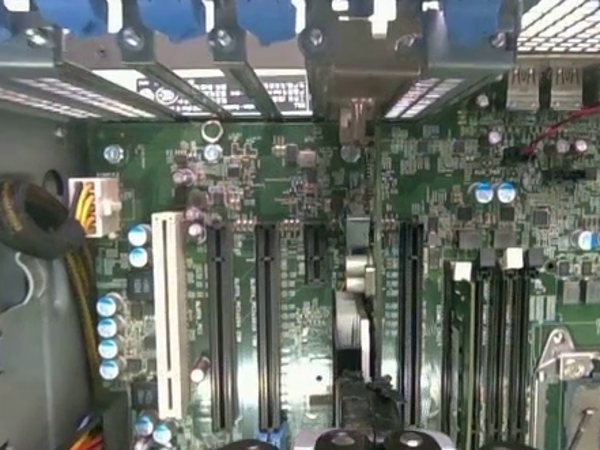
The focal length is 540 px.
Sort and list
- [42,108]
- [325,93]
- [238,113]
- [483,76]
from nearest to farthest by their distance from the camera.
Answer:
[483,76], [325,93], [42,108], [238,113]

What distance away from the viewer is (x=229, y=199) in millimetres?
230

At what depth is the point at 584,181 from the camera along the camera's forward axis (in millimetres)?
221

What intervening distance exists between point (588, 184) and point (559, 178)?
0.054 feet

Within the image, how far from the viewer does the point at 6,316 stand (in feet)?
0.61

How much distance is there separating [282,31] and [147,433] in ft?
0.61

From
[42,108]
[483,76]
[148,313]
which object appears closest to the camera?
[483,76]

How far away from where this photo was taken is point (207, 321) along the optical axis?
23.3cm

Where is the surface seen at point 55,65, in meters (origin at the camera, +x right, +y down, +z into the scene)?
(-0.055, -0.036, 0.124)

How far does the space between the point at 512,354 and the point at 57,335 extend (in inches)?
7.45

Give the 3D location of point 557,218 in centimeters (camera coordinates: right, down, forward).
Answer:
(11.2, -0.3, 22.4)

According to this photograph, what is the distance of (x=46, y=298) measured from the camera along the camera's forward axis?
211 mm

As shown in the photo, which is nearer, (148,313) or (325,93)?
(325,93)

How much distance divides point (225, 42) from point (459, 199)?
13.9cm

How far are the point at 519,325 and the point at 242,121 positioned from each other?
0.15m

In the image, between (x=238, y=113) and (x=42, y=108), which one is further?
(x=238, y=113)

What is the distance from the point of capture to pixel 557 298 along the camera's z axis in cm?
22.6

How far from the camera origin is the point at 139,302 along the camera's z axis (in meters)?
0.23

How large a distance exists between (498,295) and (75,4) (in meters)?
0.19

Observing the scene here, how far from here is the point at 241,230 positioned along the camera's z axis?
231 mm

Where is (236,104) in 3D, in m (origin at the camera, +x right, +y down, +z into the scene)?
(-0.022, -0.042, 0.189)

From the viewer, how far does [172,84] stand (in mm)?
154
